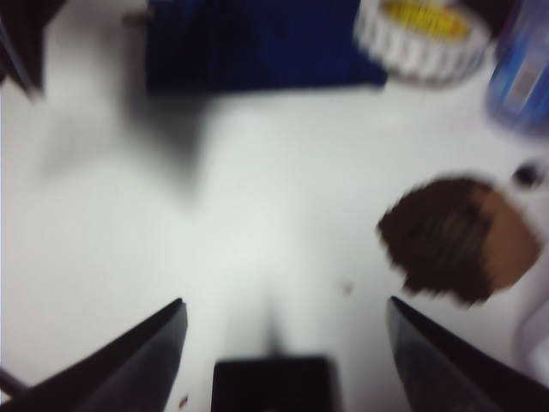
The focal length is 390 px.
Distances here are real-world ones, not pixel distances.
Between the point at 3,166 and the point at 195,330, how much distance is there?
19.0 cm

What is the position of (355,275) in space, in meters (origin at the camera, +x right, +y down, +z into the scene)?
(0.044, 0.041, 0.225)

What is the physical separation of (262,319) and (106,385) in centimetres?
14.1

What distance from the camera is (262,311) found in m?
0.21

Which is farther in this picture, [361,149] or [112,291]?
[361,149]

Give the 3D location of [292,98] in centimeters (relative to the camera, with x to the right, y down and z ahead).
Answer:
(1.1, -8.8, 32.2)

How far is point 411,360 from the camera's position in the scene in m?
0.09

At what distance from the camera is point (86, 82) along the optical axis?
0.34 metres

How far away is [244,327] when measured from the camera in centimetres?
20.5

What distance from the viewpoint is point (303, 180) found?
267 mm

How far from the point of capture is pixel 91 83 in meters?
0.34

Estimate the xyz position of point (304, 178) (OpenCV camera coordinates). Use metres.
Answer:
(0.017, -0.018, 0.268)

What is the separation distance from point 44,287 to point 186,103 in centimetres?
17.2

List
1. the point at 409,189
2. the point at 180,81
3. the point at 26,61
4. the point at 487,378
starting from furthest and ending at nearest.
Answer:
the point at 180,81 > the point at 409,189 > the point at 26,61 > the point at 487,378

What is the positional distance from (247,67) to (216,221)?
0.14 m

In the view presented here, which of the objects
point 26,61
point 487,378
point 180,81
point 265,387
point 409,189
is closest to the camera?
point 487,378

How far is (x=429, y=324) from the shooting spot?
0.09 meters

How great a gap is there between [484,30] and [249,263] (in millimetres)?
291

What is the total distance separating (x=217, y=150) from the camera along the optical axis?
0.28m

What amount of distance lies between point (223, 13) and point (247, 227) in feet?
0.71

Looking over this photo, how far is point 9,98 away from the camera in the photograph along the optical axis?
326 millimetres

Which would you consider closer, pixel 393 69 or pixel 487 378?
pixel 487 378

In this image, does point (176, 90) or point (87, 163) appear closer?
point (87, 163)
